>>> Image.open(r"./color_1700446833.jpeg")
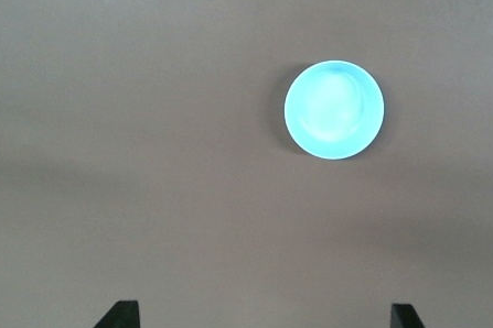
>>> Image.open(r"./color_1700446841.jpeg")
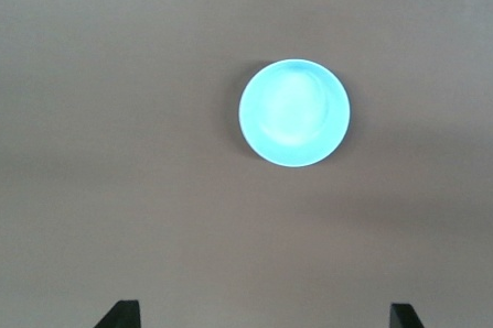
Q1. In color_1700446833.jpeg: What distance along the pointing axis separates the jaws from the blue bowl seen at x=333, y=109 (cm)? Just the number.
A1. 40.1

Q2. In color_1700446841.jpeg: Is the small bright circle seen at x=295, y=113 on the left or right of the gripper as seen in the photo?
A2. right

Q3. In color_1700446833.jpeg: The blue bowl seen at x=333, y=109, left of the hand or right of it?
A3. right

